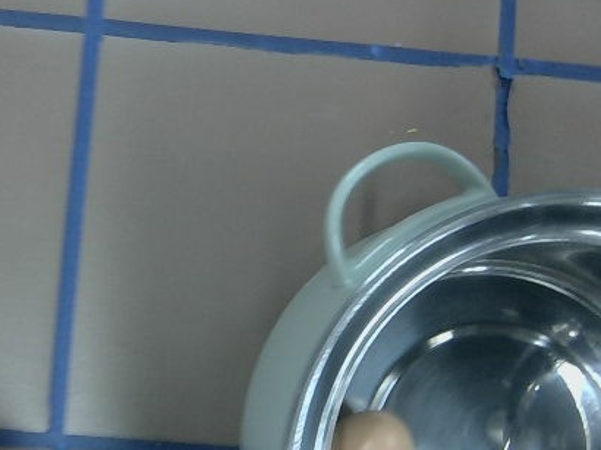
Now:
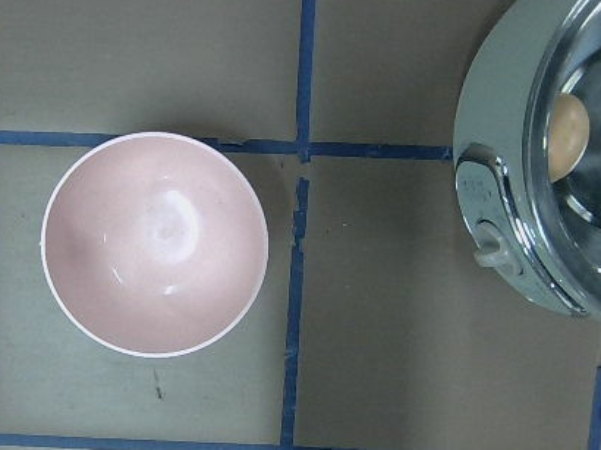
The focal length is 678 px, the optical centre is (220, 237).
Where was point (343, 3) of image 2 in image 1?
[117, 260]
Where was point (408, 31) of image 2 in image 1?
[197, 298]
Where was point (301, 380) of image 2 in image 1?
out of view
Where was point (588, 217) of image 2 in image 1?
out of view
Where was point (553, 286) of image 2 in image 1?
out of view
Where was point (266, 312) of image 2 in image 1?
out of view
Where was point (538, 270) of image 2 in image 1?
out of view
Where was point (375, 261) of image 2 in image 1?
out of view
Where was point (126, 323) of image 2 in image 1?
out of view
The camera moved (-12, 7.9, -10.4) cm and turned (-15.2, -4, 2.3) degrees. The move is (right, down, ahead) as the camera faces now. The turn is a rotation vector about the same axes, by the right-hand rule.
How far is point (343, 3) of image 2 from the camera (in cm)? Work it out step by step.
Match in image 1: (117, 260)
Lens distortion: small
Corrected for the turn = (117, 260) rotated by (15.2, 4, -2.3) degrees = (161, 81)
Shift in x = 161 - 343 = -182 px
Pixels from centre = 161 - 220 = -59 px
Depth = (focal length * move right - pixels from centre * move ahead) / shift = (678 * (-12) - (-59) * (-10.4)) / (-182) = (-8136 - 613.6) / (-182) = -8749.6 / (-182) = 48.1 cm
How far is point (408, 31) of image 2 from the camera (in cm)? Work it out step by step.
Match in image 1: (197, 298)
Lens distortion: small
Corrected for the turn = (197, 298) rotated by (15.2, 4, -2.3) degrees = (243, 117)
Shift in x = 243 - 408 = -165 px
Pixels from centre = 243 - 220 = 23 px
Depth = (focal length * move right - pixels from centre * move ahead) / shift = (678 * (-12) - 23 * (-10.4)) / (-165) = (-8136 - (-239.2)) / (-165) = -7896.8 / (-165) = 47.9 cm
